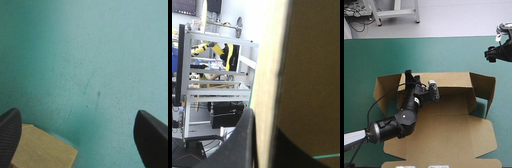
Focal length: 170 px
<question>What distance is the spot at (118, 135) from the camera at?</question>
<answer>36.2 cm</answer>
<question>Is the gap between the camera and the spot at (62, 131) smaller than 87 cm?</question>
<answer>Yes</answer>
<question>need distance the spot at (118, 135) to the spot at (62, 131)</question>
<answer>11.4 cm</answer>
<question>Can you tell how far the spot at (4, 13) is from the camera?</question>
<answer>41.8 cm</answer>
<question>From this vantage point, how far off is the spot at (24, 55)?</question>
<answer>39.8 cm</answer>
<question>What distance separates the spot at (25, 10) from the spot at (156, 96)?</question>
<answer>36.5 cm</answer>
